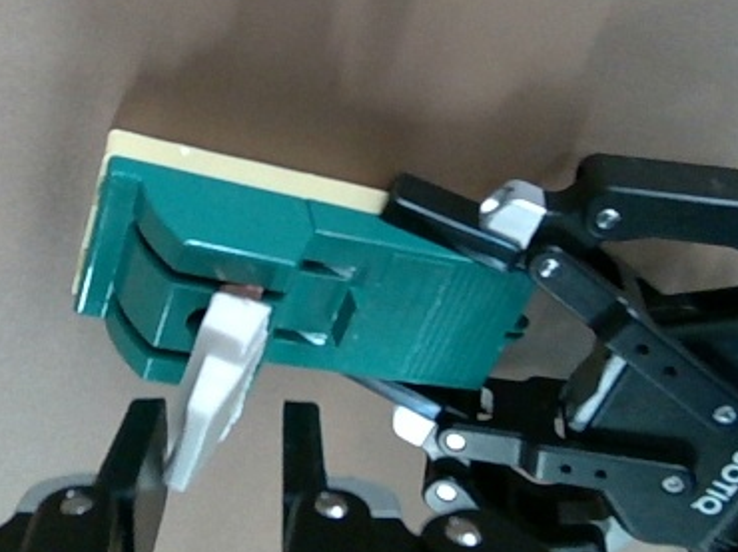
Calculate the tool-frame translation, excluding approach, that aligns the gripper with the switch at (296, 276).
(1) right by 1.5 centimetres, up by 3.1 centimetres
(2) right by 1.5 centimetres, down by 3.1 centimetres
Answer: 1
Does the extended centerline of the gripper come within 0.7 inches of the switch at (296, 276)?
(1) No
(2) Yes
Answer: 1
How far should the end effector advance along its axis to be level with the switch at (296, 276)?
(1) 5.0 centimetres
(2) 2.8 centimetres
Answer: 2
